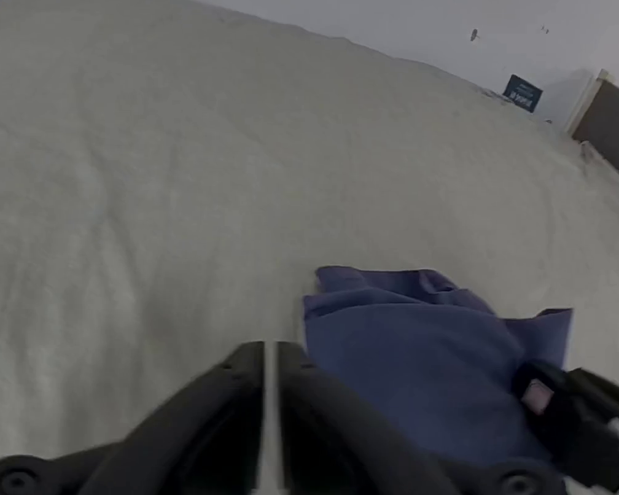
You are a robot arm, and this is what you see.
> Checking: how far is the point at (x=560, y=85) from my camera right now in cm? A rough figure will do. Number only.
106
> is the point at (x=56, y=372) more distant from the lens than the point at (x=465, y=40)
no
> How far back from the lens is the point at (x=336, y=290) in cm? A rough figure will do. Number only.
21
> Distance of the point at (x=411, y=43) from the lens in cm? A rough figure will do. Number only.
99
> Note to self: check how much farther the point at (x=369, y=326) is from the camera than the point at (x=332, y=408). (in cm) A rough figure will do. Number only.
11
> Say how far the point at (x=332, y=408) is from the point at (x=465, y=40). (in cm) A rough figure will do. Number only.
127
